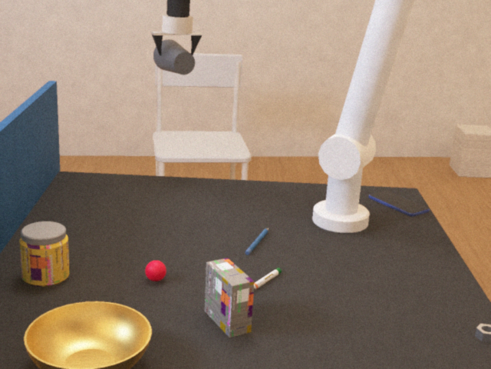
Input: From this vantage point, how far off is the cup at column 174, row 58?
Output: The depth of the cup at column 174, row 58 is 5.7 feet.
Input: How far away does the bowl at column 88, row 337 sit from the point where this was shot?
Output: Seen from the camera, the bowl at column 88, row 337 lies at a depth of 3.9 feet.
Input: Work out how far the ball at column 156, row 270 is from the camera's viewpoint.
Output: In camera coordinates, the ball at column 156, row 270 has a depth of 4.5 feet.
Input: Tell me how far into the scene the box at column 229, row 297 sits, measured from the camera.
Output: The scene depth at the box at column 229, row 297 is 3.9 feet.
